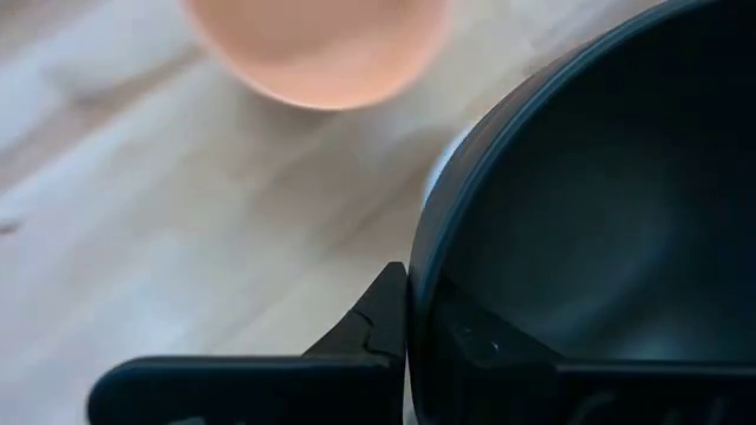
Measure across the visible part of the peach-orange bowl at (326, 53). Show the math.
Real span ≈ 11.6 cm
Opposite edges: (216, 54), (435, 54)
Apparent span = 435 - 216 = 219 px
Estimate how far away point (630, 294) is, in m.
0.140
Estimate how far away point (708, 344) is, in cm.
13.7
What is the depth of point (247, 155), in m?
0.263
